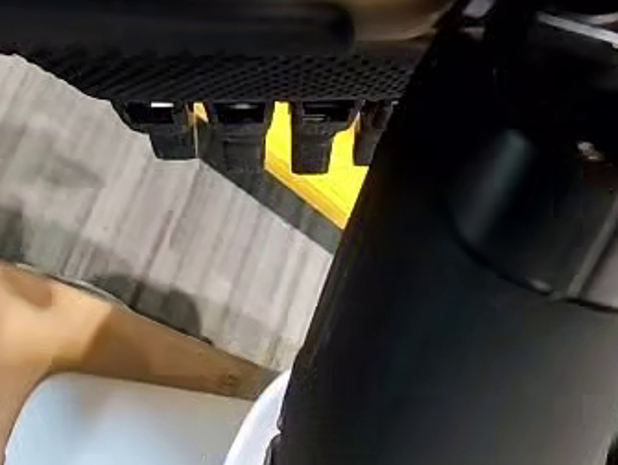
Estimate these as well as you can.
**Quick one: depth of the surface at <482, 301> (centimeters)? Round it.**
Approx. 6 cm.

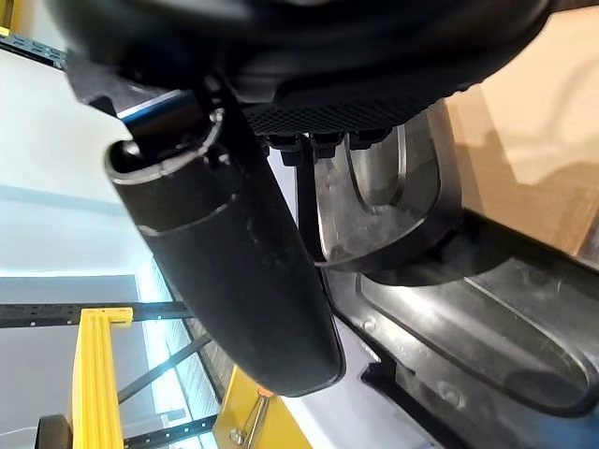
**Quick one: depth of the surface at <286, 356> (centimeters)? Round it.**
Approx. 7 cm.

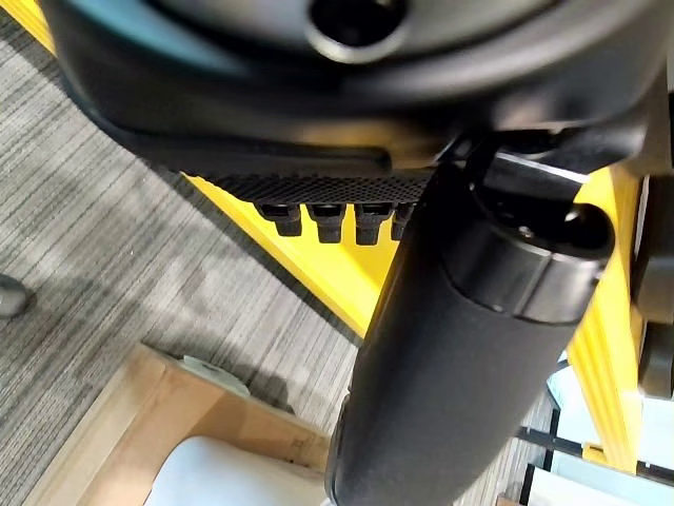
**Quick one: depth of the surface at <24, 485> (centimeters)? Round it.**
Approx. 45 cm.

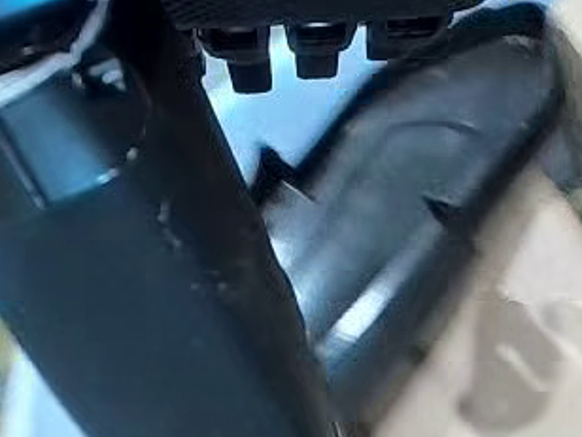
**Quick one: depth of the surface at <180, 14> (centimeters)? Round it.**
Approx. 7 cm.

